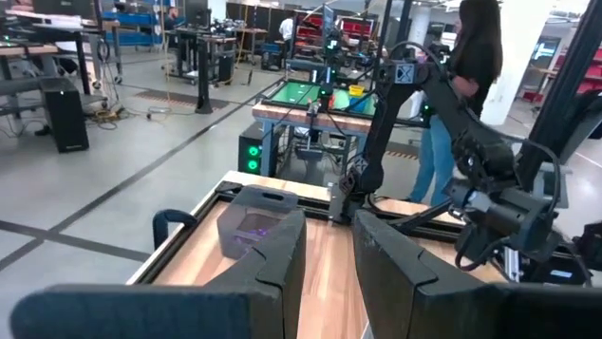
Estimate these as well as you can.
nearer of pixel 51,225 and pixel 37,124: Pixel 51,225
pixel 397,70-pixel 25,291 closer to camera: Pixel 397,70
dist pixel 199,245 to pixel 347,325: 351mm
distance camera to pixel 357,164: 760mm
